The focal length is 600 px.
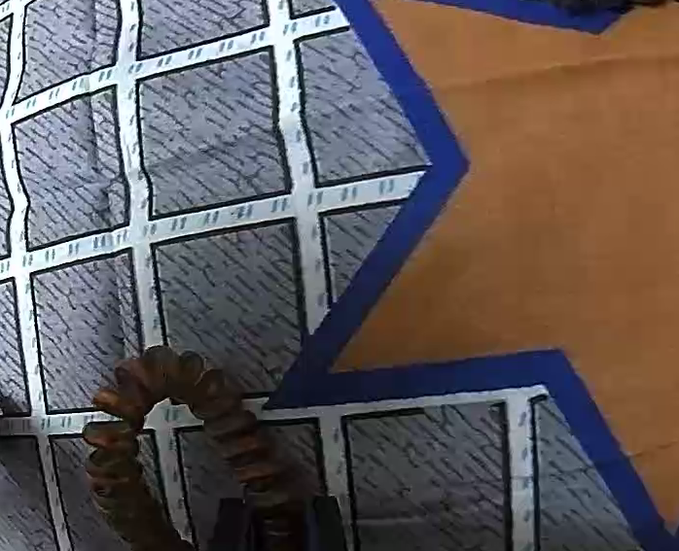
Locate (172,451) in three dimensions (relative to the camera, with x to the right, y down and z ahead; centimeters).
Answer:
(-3.8, 4.0, 13.0)

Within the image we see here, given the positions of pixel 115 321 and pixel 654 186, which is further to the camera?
pixel 115 321

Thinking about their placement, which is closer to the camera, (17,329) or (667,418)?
(667,418)

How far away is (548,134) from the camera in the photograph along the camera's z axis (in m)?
0.117

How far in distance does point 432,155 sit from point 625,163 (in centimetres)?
4.1

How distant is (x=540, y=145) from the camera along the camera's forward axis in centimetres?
11.7

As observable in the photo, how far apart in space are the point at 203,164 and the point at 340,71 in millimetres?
38

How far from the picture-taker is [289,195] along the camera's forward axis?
0.424 ft

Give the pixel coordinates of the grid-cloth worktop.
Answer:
(53, 169)

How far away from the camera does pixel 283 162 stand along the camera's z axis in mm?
130

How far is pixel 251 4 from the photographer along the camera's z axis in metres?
0.134

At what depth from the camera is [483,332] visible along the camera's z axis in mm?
118

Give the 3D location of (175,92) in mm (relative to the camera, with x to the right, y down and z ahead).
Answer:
(-38, -45, 135)

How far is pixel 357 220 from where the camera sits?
0.126 m

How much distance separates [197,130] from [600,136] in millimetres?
88

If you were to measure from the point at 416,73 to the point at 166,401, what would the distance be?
92 mm

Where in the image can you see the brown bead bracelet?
(180, 444)

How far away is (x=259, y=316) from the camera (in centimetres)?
12.8
